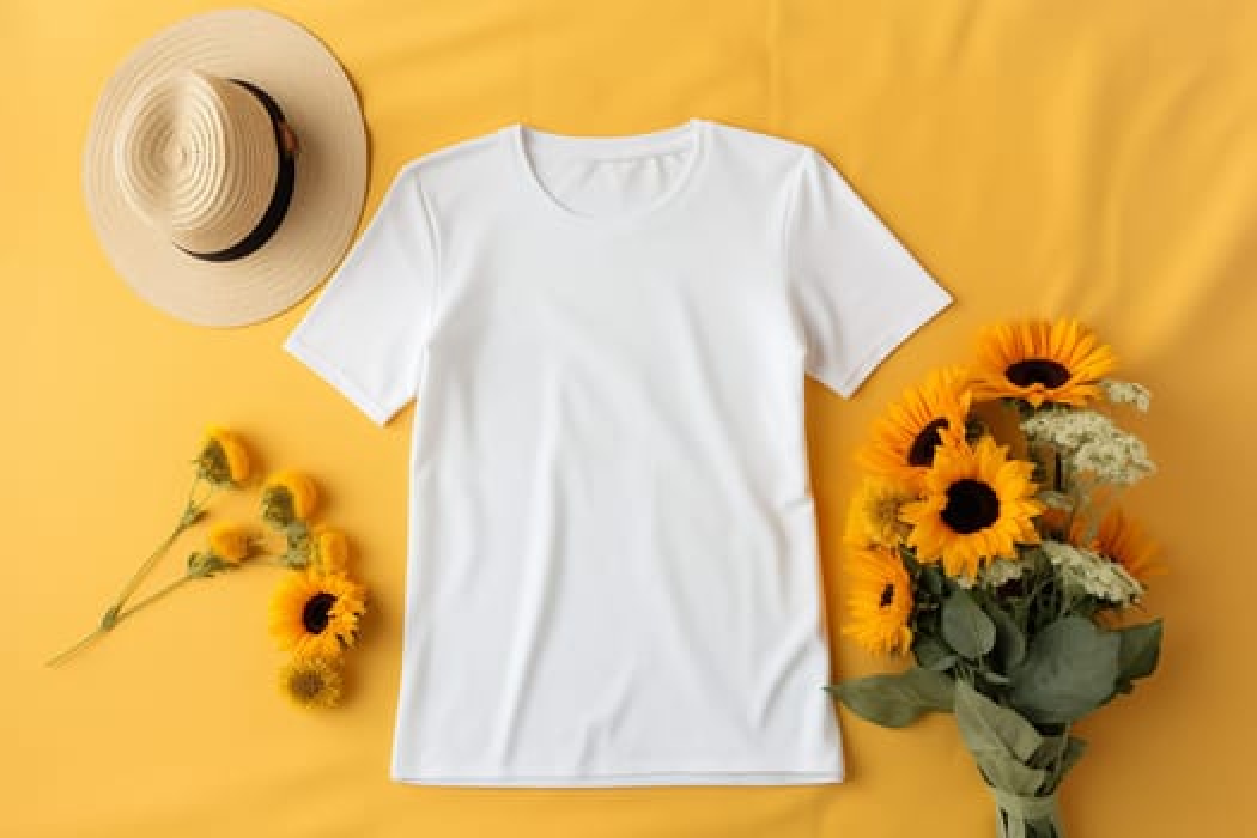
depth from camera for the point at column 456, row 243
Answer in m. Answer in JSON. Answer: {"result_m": 1.38}
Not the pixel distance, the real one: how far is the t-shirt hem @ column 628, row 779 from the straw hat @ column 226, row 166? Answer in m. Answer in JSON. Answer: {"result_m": 0.75}
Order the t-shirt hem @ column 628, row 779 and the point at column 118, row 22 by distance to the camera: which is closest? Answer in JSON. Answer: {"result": "t-shirt hem @ column 628, row 779"}
